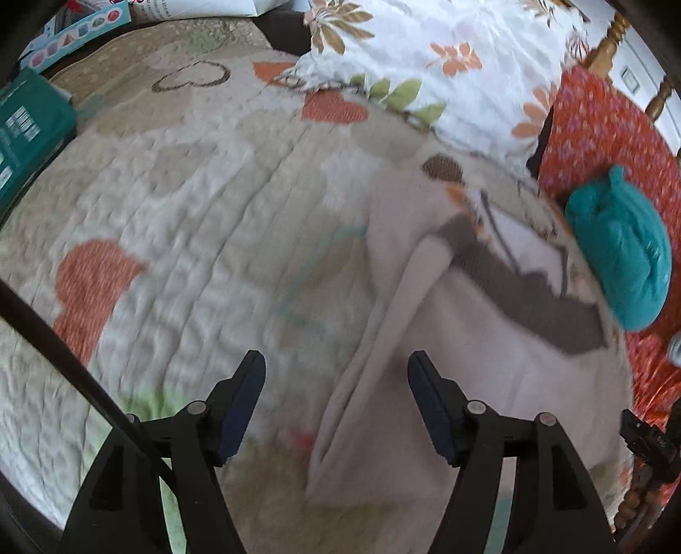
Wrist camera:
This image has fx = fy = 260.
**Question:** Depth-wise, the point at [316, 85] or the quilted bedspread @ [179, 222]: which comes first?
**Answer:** The quilted bedspread @ [179, 222]

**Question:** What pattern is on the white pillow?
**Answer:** Orange, green and brown flowers and leaves

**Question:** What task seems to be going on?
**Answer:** A piece of clothing seems to be getting folded.

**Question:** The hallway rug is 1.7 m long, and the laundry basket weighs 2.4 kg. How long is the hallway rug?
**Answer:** The hallway rug is 1.7 m long.

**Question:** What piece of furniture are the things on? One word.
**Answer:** Bed

